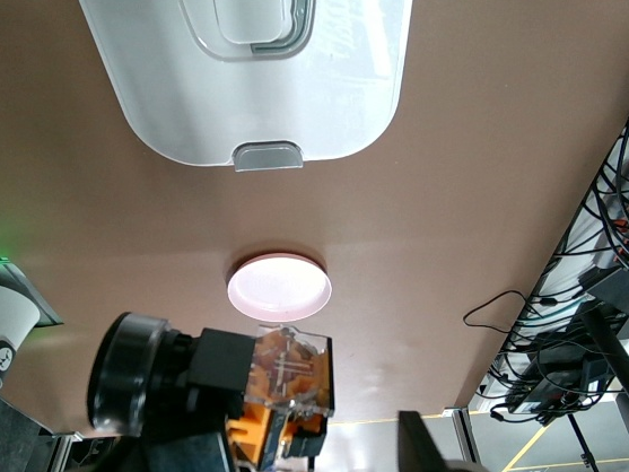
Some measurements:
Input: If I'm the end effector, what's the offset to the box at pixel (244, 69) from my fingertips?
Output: 0.041 meters to the left, 0.195 meters up and 0.195 meters forward in the hand's frame.
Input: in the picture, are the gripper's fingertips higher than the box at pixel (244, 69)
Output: No.
